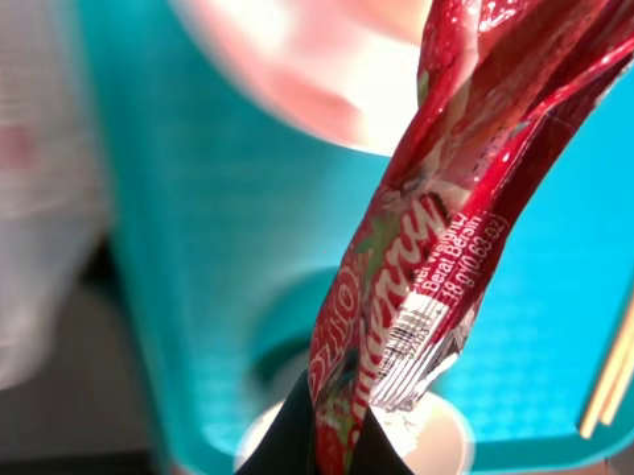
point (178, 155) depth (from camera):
19.7 cm
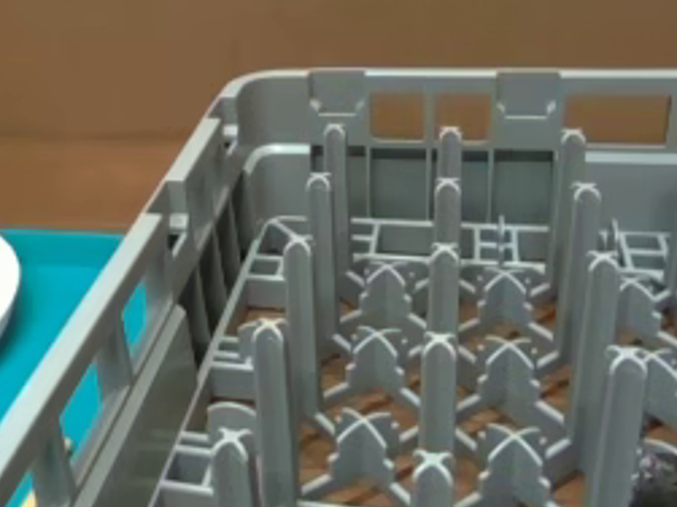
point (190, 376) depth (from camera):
35.4 cm
